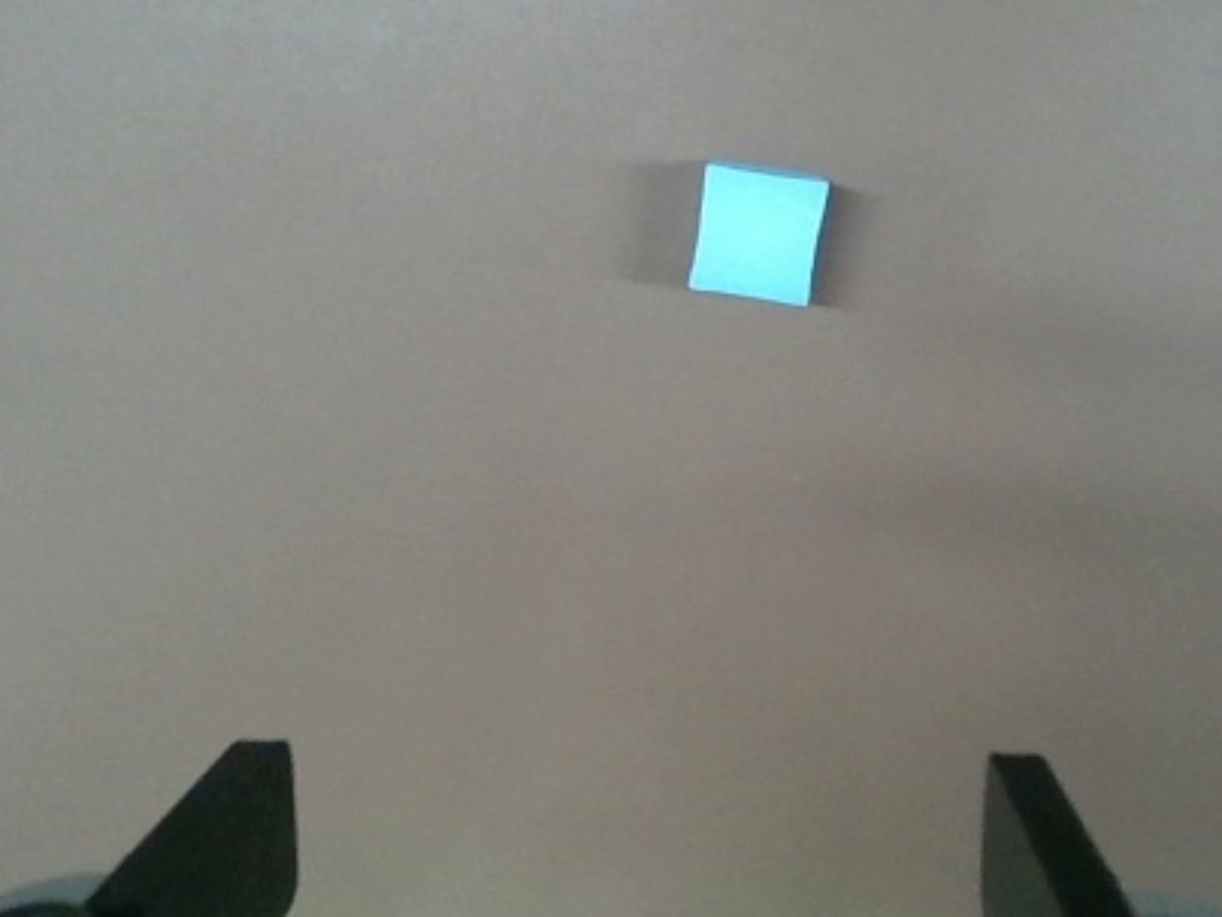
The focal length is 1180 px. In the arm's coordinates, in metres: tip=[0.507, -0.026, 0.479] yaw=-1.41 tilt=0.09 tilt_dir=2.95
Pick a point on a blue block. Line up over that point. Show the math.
Blue block: pixel (757, 237)
Spot straight below the gripper: (724, 332)
Offset right in the picture ~ 0.019 m
Offset up in the picture ~ 0.055 m
Picture right, in the arm's axes = (cos(yaw), sin(yaw)) = (cos(-1.41), sin(-1.41)) = (0.160, -0.987)
Picture up, in the arm's axes = (-sin(yaw), cos(yaw)) = (0.987, 0.160)
Move = offset right * picture right + offset up * picture up = 0.019 * (0.160, -0.987) + 0.055 * (0.987, 0.160) = (0.057, -0.010) m
Target = tip + move = (0.507, -0.026) + (0.057, -0.010) = (0.564, -0.036) m
Distance to move = sqrt(0.057**2 + (-0.010)**2) = 0.058 m
Lined up already (within 0.02 m)? 0.058 >= 0.02, so no
